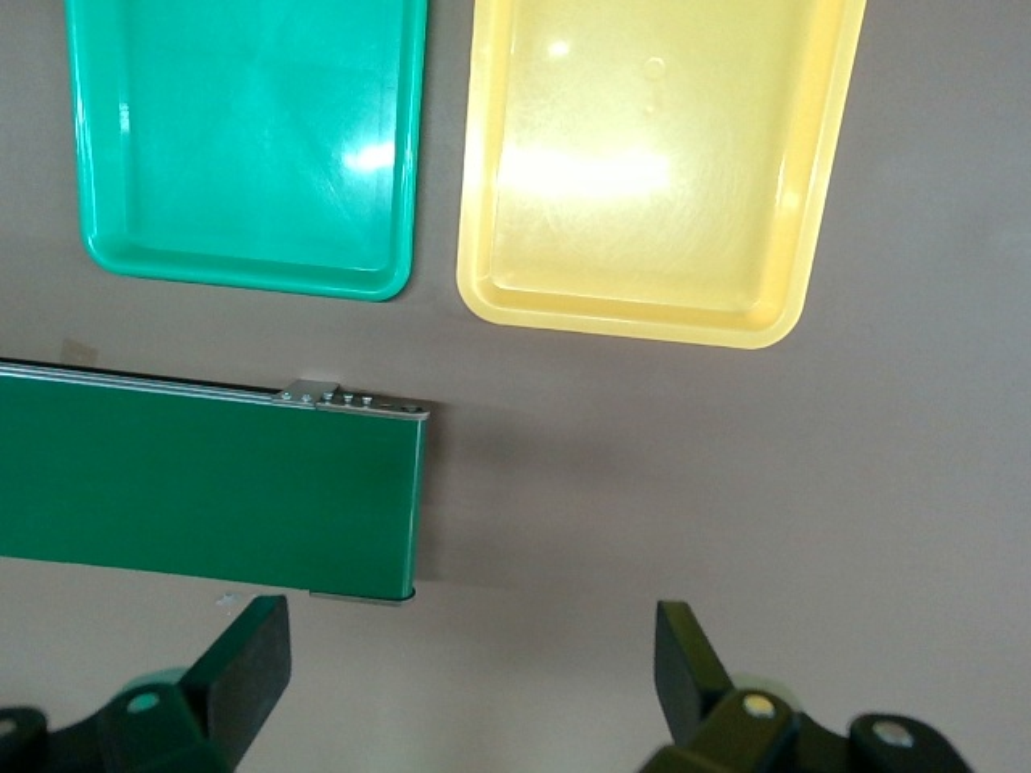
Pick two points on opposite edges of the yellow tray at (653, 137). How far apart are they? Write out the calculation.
Actual span: about 26.5 cm
Edge pixels: (465, 150), (829, 175)
Span in the image = sqrt((829 - 465)^2 + (175 - 150)^2) = 365 px
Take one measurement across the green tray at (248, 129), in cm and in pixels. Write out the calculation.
Actual span: about 25.1 cm
Edge pixels: (78, 150), (416, 150)
Span in the image = 416 - 78 = 338 px
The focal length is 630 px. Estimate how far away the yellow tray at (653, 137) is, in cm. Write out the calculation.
Depth = focal length * actual span / span in the image = 630 * 26.5 / 365 = 45.7 cm
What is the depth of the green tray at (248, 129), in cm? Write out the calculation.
Depth = focal length * actual span / span in the image = 630 * 25.1 / 338 = 46.8 cm
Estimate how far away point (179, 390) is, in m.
0.46
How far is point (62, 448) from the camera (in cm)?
46.5
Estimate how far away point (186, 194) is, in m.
0.49
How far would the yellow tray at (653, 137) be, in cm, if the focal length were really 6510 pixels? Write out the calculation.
Depth = focal length * actual span / span in the image = 6510 * 26.5 / 365 = 472.6 cm
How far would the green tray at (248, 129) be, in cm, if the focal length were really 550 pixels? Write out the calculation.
Depth = focal length * actual span / span in the image = 550 * 25.1 / 338 = 40.8 cm
